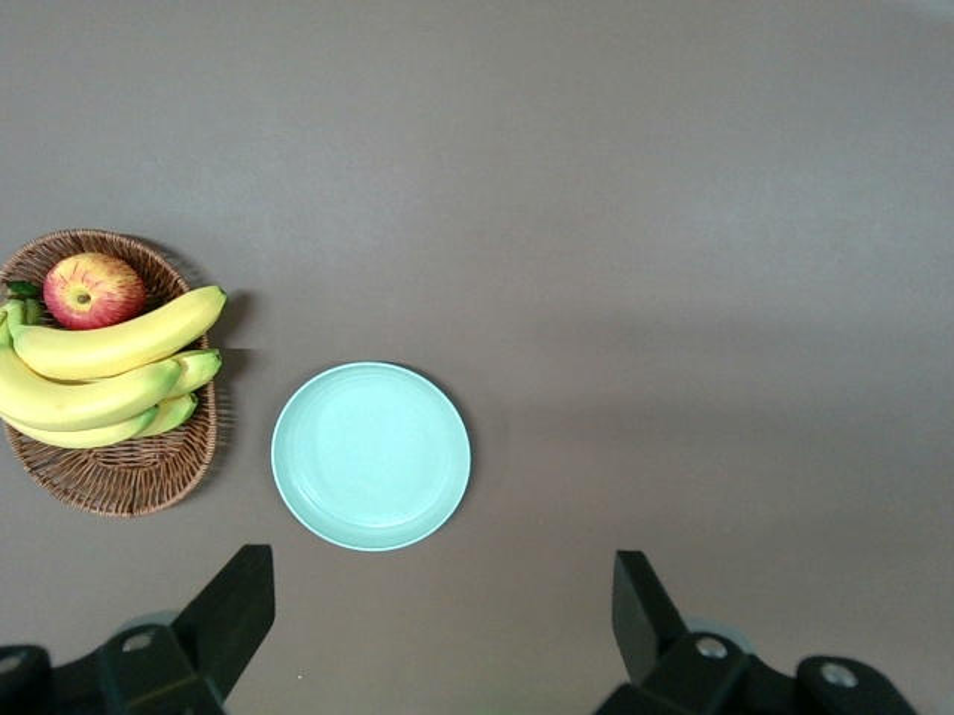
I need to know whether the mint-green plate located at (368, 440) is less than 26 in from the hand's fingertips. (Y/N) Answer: Y
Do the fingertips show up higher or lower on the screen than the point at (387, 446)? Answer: lower
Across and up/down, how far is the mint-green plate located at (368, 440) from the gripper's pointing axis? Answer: left by 4.2 in and down by 2.1 in
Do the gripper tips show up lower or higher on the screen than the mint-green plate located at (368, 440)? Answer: lower
